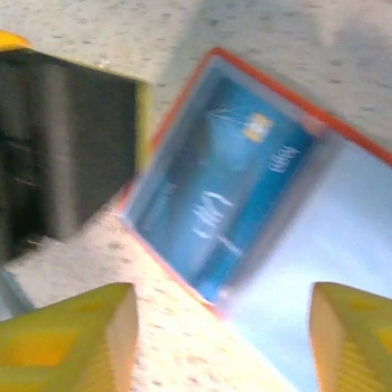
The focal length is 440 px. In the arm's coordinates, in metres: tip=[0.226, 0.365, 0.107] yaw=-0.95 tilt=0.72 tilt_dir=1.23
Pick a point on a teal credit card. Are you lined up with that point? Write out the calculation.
Teal credit card: at (215, 194)
Going straight down, the gripper lands at: (323, 252)
Offset right in the picture ≈ -0.048 m
Offset up in the picture ≈ 0.023 m
Picture right, in the arm's axes = (cos(yaw), sin(yaw)) = (cos(-0.95), sin(-0.95)) = (0.582, -0.813)
Picture up, in the arm's axes = (-sin(yaw), cos(yaw)) = (0.813, 0.582)
Move = offset right × picture right + offset up × picture up = -0.048 × (0.582, -0.813) + 0.023 × (0.813, 0.582) = (-0.009, 0.052) m
New position = tip + move = (0.226, 0.365) + (-0.009, 0.052) = (0.217, 0.417) m
Distance to move = √((-0.009)² + 0.052²) = 0.053 m
Lined up (within 0.02 m)? 0.053 ≥ 0.02, so no
